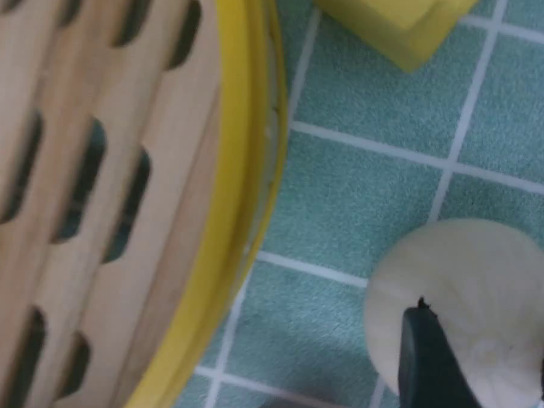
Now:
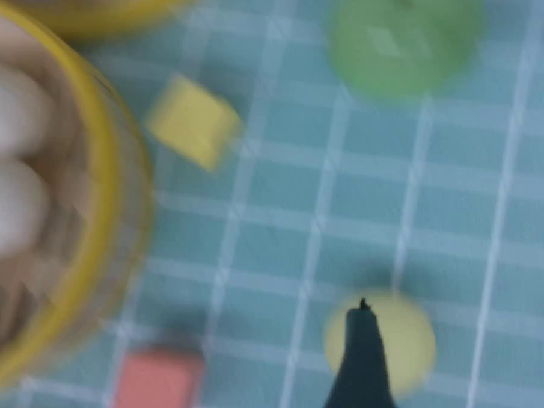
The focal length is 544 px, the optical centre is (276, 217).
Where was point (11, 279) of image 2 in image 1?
out of view
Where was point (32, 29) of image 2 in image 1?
out of view
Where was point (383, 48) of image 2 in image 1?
out of view
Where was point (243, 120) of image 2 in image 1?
out of view
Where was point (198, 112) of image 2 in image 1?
out of view
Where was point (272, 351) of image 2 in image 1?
out of view
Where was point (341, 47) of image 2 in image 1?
out of view
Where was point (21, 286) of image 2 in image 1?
[17, 312]
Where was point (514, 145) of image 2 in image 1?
out of view
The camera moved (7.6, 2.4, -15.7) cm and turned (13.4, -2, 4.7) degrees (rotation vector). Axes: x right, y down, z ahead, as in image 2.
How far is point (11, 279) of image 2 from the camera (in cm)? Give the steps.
Same point in image 1: out of view, so can't triangulate
Depth ≈ 28.7 cm
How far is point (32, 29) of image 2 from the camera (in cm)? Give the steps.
Same point in image 1: out of view, so can't triangulate
Depth ≈ 26.6 cm
